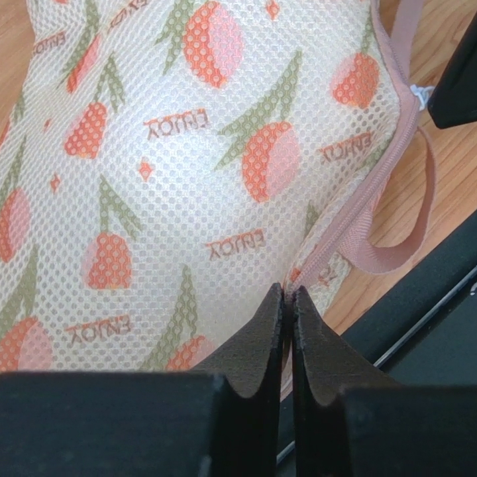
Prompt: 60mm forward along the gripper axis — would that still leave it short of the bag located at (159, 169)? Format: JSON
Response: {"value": false}

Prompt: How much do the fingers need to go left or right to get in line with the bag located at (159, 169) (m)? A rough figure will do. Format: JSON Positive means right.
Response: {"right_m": -0.05}

